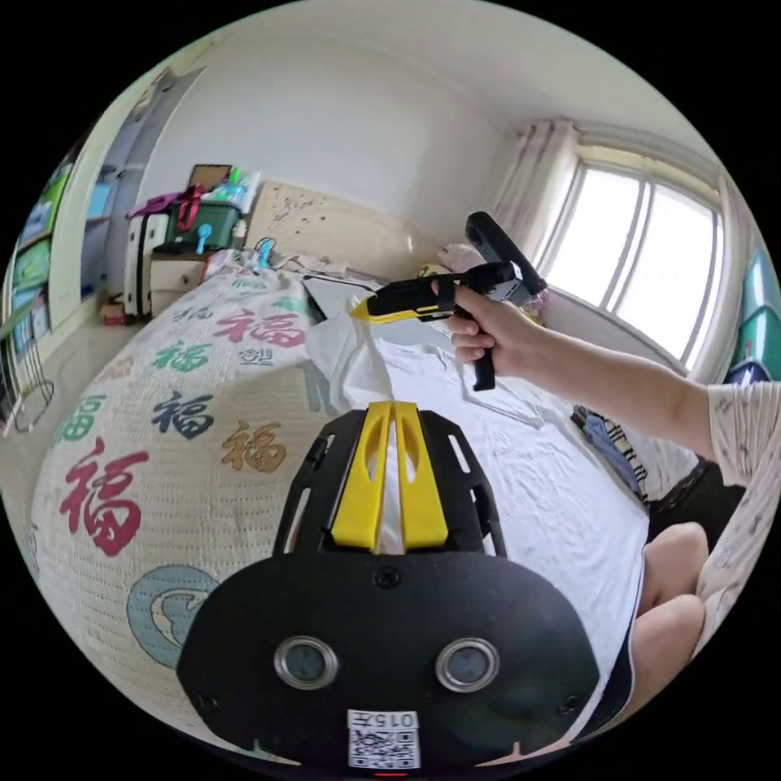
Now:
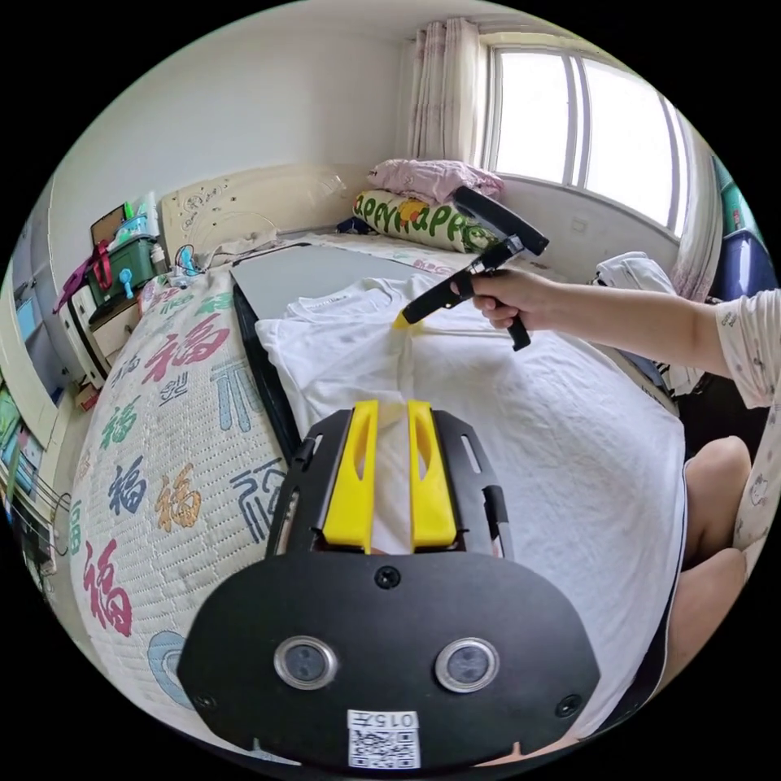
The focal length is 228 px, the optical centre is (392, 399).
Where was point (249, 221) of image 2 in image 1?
[326, 245]
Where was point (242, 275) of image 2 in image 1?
[316, 292]
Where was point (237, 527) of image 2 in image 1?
hidden
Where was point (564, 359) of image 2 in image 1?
[562, 450]
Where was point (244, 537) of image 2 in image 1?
hidden
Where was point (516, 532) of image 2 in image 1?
[521, 541]
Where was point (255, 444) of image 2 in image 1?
hidden
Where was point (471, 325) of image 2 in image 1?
[501, 407]
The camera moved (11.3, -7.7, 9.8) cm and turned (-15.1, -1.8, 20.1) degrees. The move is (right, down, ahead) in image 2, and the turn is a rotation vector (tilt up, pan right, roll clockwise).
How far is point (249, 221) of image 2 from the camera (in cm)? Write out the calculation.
Same point in image 1: (326, 245)
Lens distortion: too large to triangulate
Depth by eye ~ 142.4 cm
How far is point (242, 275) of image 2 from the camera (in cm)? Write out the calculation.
Same point in image 1: (316, 292)
Lens distortion: too large to triangulate
Depth by eye ~ 80.7 cm
